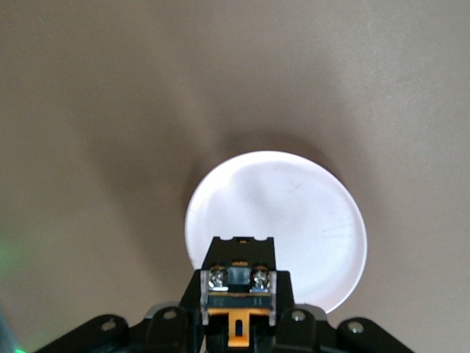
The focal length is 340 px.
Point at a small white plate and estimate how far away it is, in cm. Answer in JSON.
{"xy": [263, 194], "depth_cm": 34.4}
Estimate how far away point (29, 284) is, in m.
0.45
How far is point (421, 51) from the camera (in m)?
0.29
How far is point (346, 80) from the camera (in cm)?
30.6
